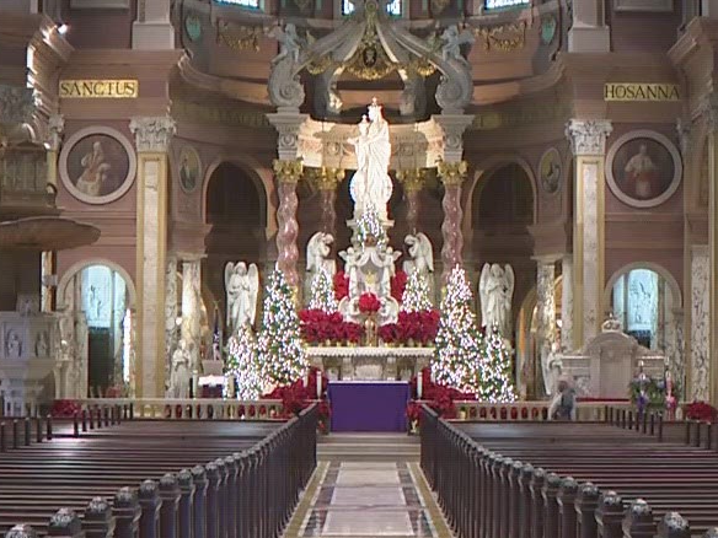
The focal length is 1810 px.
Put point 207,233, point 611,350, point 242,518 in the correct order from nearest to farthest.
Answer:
point 242,518 → point 611,350 → point 207,233

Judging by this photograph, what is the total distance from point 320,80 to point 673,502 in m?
27.1

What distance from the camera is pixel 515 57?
3508cm

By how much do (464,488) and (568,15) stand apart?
1945 cm

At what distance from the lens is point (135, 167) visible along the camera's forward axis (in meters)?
30.7

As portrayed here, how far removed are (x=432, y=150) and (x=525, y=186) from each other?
9.14 feet

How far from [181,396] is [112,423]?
4954 millimetres

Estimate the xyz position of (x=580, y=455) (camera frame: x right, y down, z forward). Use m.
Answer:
(1.80, 1.51, 14.60)

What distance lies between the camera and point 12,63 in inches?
1012

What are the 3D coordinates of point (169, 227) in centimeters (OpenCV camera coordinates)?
(-330, -72, 3154)

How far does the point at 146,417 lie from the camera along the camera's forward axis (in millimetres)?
28993

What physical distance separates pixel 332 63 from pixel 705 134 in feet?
30.4

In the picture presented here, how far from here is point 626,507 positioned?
6821mm

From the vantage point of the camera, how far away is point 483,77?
117ft

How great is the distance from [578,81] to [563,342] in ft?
14.9

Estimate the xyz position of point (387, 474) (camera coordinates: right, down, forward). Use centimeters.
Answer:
(38, 272, 2390)

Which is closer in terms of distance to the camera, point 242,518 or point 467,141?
point 242,518

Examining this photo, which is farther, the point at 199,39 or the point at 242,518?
the point at 199,39

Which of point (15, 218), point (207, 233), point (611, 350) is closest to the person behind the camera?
point (15, 218)

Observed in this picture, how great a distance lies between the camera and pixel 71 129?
30659 millimetres

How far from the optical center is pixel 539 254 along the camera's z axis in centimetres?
3301

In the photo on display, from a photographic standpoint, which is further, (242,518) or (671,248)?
(671,248)

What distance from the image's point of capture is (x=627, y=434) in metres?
21.3
